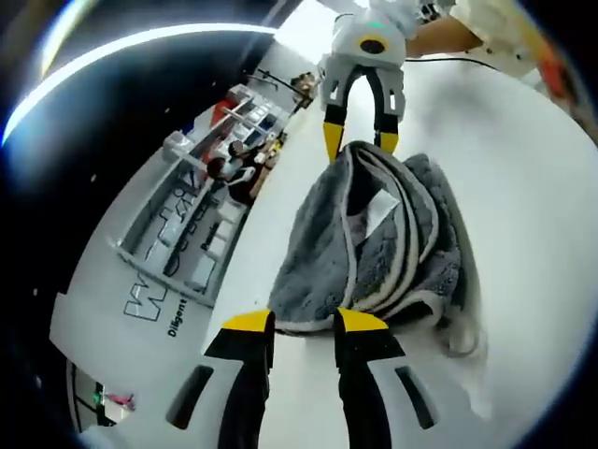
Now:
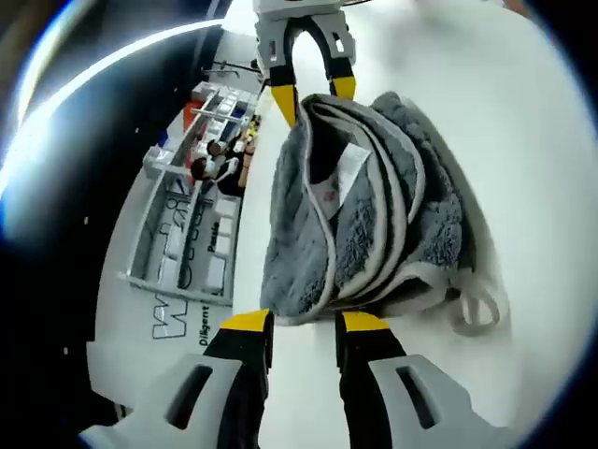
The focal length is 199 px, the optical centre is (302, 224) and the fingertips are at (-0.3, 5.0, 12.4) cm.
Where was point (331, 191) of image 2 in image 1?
[359, 224]
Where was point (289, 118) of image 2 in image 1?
[331, 153]
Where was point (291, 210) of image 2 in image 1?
[315, 232]
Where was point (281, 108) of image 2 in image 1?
[327, 143]
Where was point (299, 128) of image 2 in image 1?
[339, 165]
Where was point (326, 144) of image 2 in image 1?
[361, 186]
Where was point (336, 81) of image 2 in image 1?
[383, 135]
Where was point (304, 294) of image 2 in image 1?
[324, 303]
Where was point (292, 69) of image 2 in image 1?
[346, 111]
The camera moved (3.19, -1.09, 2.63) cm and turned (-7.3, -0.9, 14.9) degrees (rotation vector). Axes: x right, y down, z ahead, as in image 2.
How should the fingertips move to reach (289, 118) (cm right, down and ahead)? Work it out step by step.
Match in image 1: (331, 153)
Lens distortion: too large to triangulate
Depth ≈ 16.8 cm
Right of the camera ≈ -1.3 cm
Down from the camera ≈ -10.0 cm
Offset = (right, down, depth) − fingertips = (-1.3, -10.0, 16.8) − (-0.3, 5.0, 12.4) = (-1.0, -15.0, 4.4) cm
Would closing now pinch that exact spot? no
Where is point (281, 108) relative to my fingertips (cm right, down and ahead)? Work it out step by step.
Match in image 1: (327, 143)
Lens distortion: too large to triangulate
Depth ≈ 16.4 cm
Right of the camera ≈ -2.0 cm
Down from the camera ≈ -10.9 cm
Offset = (right, down, depth) − fingertips = (-2.0, -10.9, 16.4) − (-0.3, 5.0, 12.4) = (-1.7, -15.9, 4.0) cm
Would closing now pinch that exact spot? no
